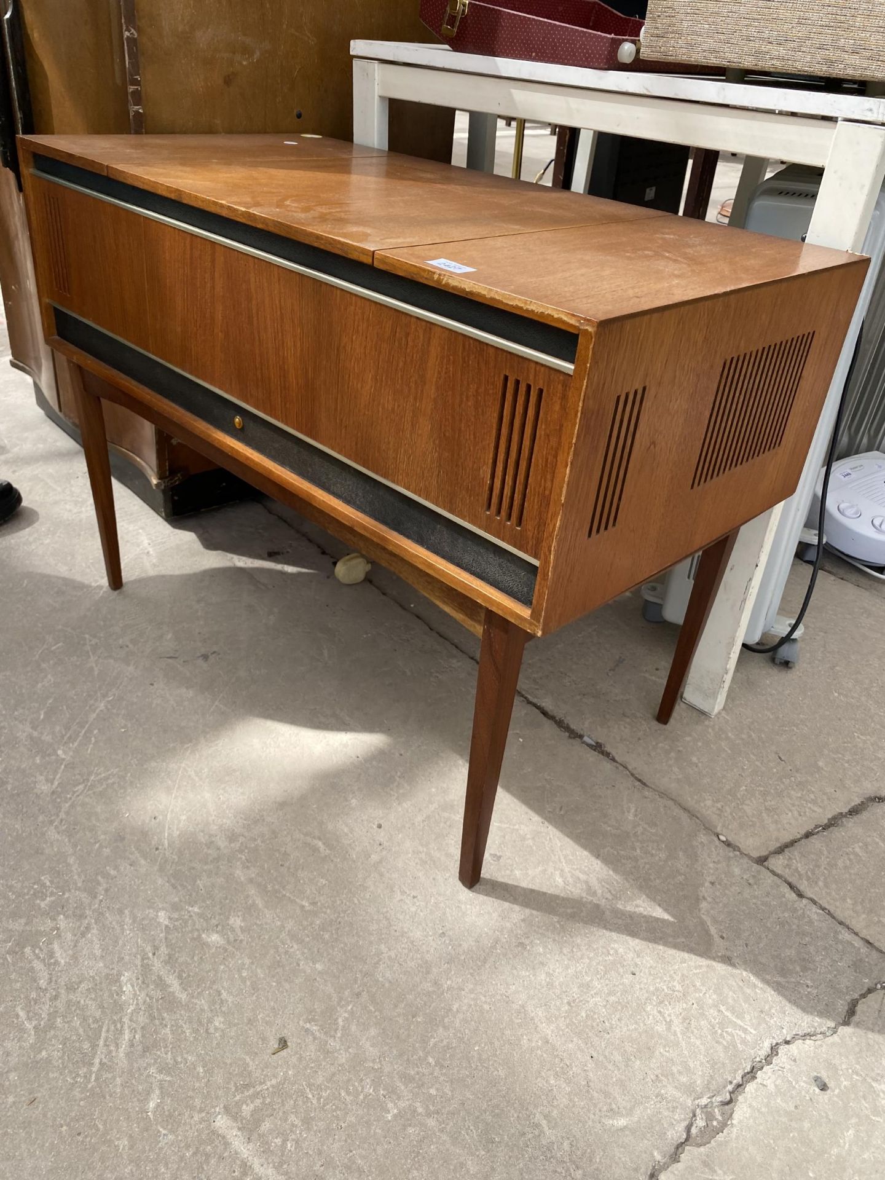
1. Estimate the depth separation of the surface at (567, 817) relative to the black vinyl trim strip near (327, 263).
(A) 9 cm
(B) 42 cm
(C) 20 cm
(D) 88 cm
B
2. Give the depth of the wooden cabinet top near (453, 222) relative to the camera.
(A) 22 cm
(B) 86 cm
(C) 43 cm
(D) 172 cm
D
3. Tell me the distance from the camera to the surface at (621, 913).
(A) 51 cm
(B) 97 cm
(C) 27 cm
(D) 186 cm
D
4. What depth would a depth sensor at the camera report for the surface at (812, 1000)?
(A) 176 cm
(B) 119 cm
A
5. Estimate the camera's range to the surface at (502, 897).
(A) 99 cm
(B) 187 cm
B
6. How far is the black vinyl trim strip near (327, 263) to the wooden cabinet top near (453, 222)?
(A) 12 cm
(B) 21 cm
B
